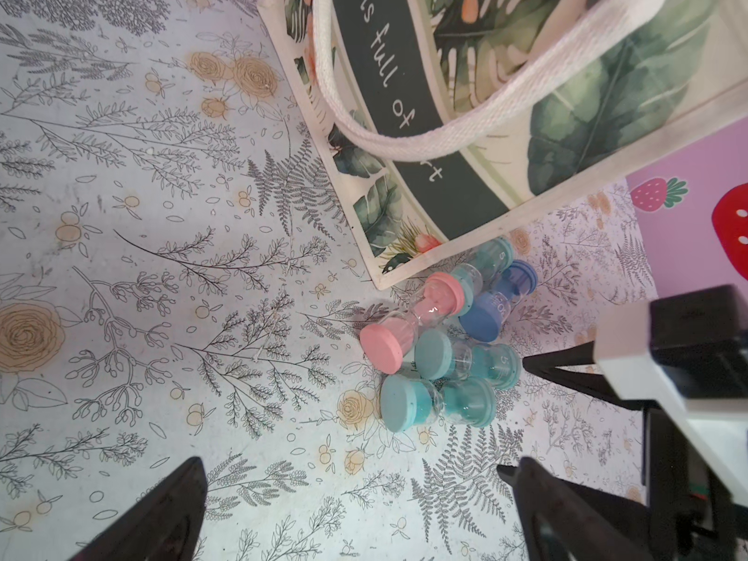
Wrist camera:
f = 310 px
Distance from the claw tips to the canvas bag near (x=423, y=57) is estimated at 21.7 cm.
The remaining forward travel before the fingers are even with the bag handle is 8.2 cm.
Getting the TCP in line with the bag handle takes 9.1 cm right and 11.9 cm up.
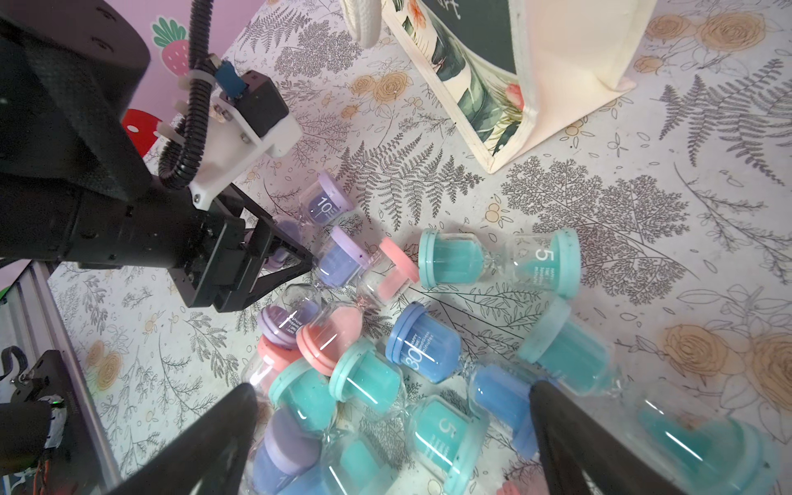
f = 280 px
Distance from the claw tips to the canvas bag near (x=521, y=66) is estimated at 18.9 cm.
